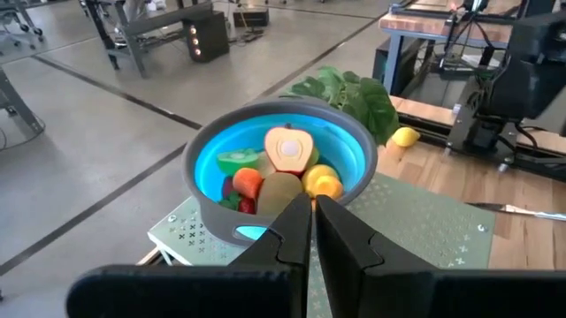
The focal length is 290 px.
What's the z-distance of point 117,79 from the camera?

In this image, the depth of point 117,79 is roughly 321.8 centimetres.

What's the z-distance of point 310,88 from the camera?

In this image, the depth of point 310,88 is roughly 44.1 centimetres.

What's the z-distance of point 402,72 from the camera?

In this image, the depth of point 402,72 is roughly 192.6 centimetres.

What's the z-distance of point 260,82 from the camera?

In this image, the depth of point 260,82 is roughly 300.5 centimetres.

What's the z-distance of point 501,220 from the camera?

In this image, the depth of point 501,220 is roughly 48.9 centimetres.

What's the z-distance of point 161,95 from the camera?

In this image, the depth of point 161,95 is roughly 287.3 centimetres.

